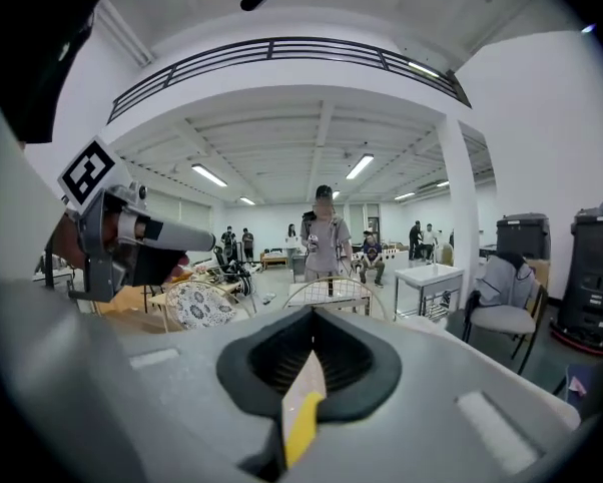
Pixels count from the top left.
From where the picture was taken, the surface at column 421, row 196 is about 433 cm away.
Of the surface at column 390, row 192 and the hall near column 324, row 231, the more remote from the camera is the surface at column 390, row 192.
In this image, the depth of the surface at column 411, row 239 is roughly 491 cm.
